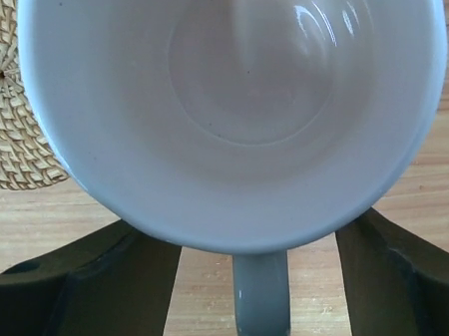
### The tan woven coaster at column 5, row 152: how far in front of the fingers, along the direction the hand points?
Estimated 2.9 centimeters.

